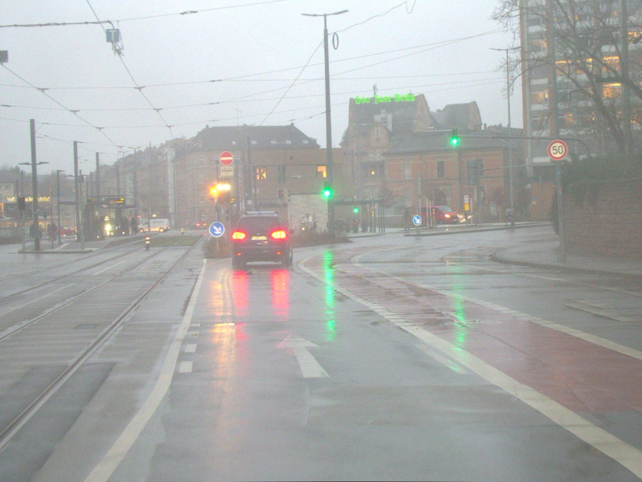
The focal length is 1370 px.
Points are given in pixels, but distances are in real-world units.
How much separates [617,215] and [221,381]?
60.4 feet

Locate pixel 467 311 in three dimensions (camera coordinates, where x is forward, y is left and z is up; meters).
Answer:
(41.27, -4.41, -2.10)

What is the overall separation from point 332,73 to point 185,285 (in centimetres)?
1153

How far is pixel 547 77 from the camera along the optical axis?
133 feet

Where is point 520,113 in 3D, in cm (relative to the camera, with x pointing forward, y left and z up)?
(4089, -595, 378)

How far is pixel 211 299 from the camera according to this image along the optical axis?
5518cm

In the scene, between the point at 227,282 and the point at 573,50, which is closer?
the point at 573,50

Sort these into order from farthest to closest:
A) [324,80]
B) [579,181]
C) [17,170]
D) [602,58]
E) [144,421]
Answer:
[324,80]
[579,181]
[602,58]
[17,170]
[144,421]

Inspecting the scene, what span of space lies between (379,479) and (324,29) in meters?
52.4

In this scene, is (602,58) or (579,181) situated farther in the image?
(579,181)

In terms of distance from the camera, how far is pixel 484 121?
135 feet

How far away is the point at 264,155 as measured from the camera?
59.5 m

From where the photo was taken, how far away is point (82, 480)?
7.99 m

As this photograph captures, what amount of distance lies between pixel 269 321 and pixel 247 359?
4.87 metres

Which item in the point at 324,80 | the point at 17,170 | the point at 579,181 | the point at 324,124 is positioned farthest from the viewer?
the point at 324,80

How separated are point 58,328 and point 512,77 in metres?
24.5

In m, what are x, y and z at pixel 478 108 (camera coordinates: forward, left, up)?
(41.16, -4.73, 3.94)

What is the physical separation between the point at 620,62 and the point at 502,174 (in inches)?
187

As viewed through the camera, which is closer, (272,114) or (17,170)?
(17,170)

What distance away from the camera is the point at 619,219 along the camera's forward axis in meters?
44.0

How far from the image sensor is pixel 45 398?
11684mm

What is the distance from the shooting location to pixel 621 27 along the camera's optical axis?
40080 millimetres

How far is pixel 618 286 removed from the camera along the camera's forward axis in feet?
133
